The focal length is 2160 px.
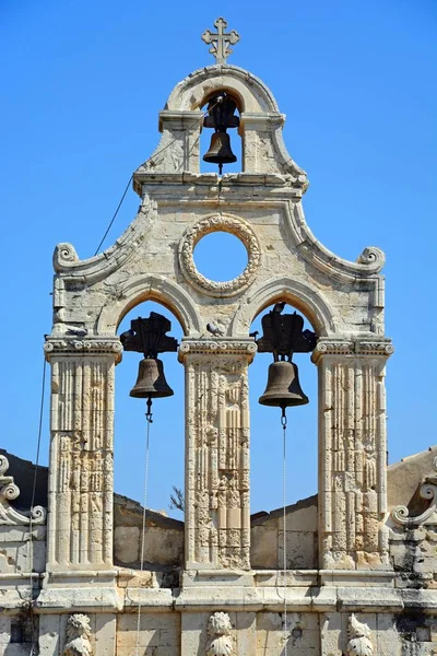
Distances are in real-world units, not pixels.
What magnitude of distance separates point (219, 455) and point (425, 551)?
280 centimetres

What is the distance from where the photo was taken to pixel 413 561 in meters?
26.4

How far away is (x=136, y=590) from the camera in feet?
85.5

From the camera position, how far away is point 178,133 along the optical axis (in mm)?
27031

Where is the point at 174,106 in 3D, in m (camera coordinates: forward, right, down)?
(27.08, -0.55, -2.77)

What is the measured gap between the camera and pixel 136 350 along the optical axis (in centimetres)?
2725

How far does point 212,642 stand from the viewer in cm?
2569

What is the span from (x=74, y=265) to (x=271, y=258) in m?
2.44

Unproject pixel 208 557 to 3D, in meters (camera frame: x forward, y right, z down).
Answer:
(26.03, -0.13, 2.76)

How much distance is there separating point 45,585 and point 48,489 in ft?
3.83

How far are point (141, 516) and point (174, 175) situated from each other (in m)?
4.25

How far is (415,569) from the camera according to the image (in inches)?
1038

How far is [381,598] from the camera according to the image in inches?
1024

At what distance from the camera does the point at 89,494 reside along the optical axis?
85.6 ft

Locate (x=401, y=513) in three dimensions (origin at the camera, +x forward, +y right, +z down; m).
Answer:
(26.45, 2.24, 2.27)

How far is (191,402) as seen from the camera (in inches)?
1035

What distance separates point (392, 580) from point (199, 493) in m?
2.56

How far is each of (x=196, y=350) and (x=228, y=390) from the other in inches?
25.3
